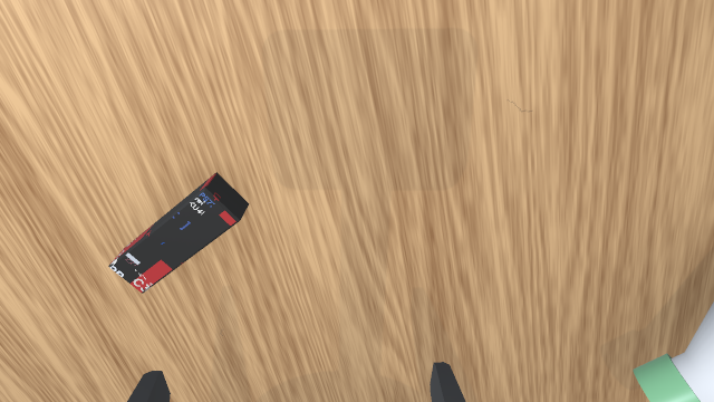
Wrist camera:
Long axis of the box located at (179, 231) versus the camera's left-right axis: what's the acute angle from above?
39°

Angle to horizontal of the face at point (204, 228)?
0°

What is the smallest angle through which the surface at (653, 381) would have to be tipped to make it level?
88°

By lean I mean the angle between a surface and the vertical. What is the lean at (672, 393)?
21°

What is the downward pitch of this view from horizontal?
61°

